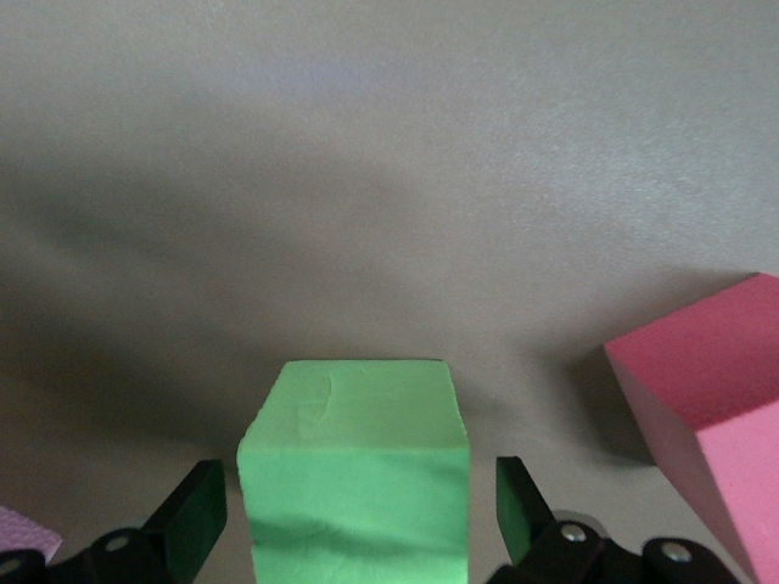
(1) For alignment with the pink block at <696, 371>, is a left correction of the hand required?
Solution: Nope
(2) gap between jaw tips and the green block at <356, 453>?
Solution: Around 50 mm, I'd say.
